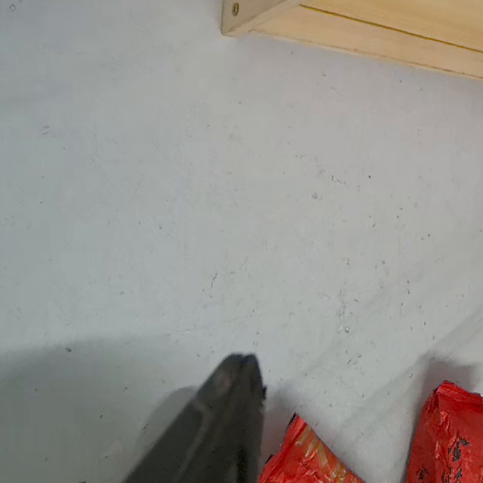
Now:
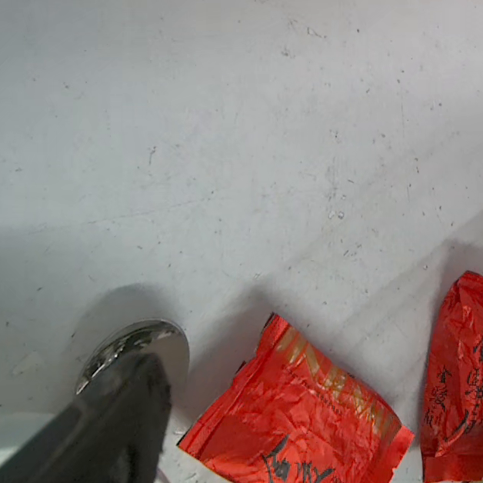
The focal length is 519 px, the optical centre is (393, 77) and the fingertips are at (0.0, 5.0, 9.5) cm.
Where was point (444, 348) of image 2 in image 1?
[423, 448]
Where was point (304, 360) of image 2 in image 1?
[316, 454]
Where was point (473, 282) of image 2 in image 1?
[449, 390]
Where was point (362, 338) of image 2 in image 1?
[357, 437]
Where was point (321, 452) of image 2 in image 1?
out of view
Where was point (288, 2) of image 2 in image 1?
[320, 156]
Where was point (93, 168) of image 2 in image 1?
[172, 291]
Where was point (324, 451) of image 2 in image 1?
out of view
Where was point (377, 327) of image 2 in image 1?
[369, 428]
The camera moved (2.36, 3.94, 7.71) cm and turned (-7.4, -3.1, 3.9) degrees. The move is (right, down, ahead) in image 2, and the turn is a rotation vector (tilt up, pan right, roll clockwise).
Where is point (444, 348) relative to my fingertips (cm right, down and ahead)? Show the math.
Match in image 1: (423, 448)
Lens distortion: small, but non-square pixels can throw off triangulation
Estimated depth: about 27.4 cm
Right of the camera: about 2.7 cm
Down from the camera: about 13.4 cm
Offset = (right, down, depth) - fingertips = (2.7, 13.4, 27.4) - (0.0, 5.0, 9.5) = (2.7, 8.4, 17.9) cm
Would the fingertips close on that exact spot? no
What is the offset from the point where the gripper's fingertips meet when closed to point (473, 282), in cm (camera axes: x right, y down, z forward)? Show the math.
Match in image 1: (449, 390)
Lens distortion: small, but non-square pixels can throw off triangulation
Estimated depth: about 28.1 cm
Right of the camera: about 4.3 cm
Down from the camera: about 10.4 cm
Offset = (right, down, depth) - fingertips = (4.3, 10.4, 28.1) - (0.0, 5.0, 9.5) = (4.3, 5.4, 18.6) cm
Would the fingertips close on that exact spot? no
